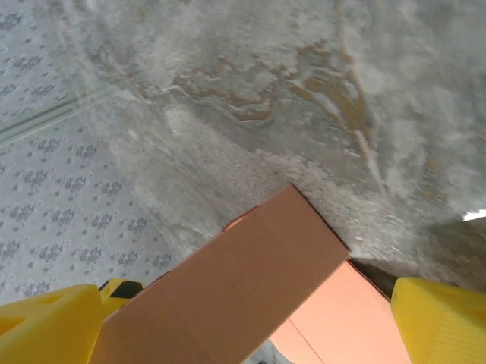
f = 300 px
- Does the salmon-orange thin-cardboard paper box at pixel x=211, y=310 lie left or right of the jaws?
(A) left
(B) right
- A
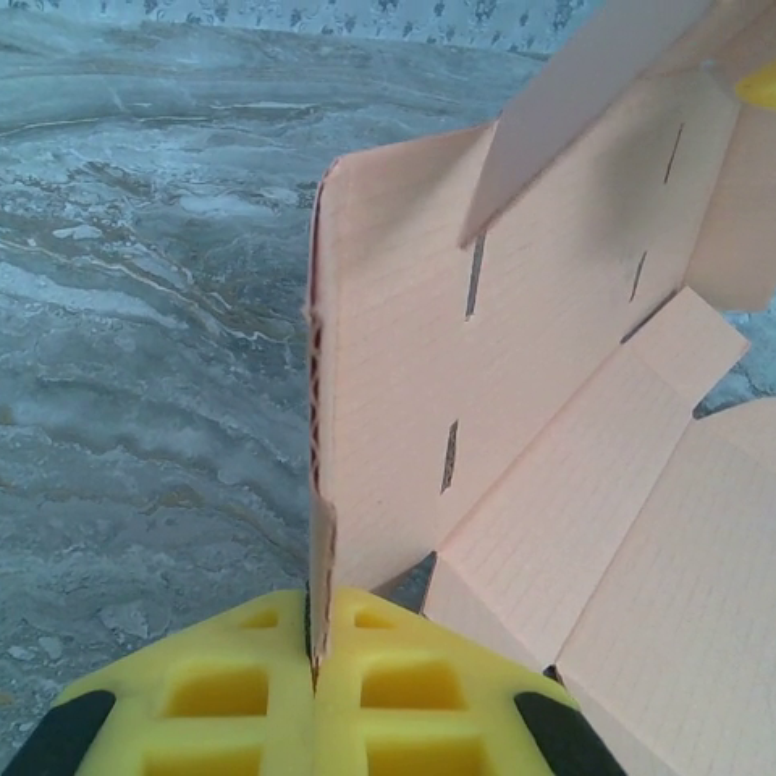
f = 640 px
- Does the salmon-orange thin-cardboard paper box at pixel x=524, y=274 lie left or right of the jaws?
(A) left
(B) right
- B
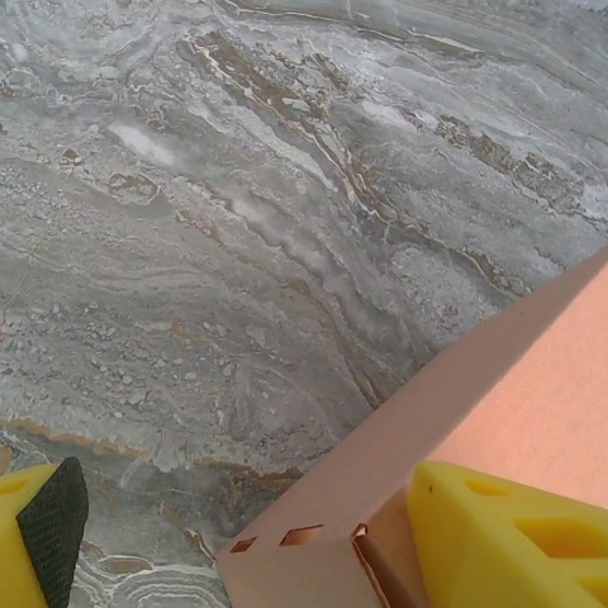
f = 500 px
- Does the salmon-orange thin-cardboard paper box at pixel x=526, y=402 lie left or right of the jaws?
(A) left
(B) right
- B
